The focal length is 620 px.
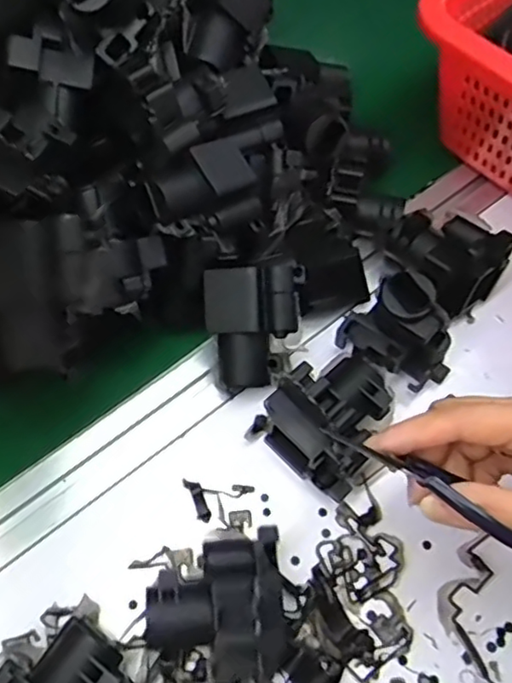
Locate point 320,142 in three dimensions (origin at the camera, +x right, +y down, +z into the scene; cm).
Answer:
(4.1, -12.7, 40.1)

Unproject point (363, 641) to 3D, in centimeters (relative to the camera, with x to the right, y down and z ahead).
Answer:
(5.6, 15.9, 33.7)

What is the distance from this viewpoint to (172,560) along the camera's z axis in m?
0.350

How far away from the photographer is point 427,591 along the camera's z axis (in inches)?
13.82

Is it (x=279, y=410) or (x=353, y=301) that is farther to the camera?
(x=353, y=301)

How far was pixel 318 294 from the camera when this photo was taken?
42.5 centimetres

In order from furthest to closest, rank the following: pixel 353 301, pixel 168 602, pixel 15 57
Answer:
pixel 353 301, pixel 15 57, pixel 168 602

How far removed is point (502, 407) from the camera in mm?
274

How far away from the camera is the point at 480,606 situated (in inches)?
13.79

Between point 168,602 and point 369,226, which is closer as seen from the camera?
point 168,602

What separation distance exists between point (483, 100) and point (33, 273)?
316 millimetres

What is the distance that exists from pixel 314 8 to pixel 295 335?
1.697ft

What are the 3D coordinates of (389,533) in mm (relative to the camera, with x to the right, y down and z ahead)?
(75, 109, 363)

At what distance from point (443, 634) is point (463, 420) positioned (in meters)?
0.140

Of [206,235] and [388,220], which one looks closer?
[206,235]

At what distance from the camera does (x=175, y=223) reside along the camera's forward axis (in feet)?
1.156

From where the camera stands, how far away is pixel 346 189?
0.425 m

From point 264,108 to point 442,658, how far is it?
336mm

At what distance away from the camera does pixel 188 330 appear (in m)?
0.407

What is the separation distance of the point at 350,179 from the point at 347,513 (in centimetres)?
21.9

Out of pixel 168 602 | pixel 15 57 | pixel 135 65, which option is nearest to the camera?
pixel 168 602

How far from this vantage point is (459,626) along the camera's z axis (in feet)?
1.128

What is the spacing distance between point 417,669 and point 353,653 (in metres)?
0.033
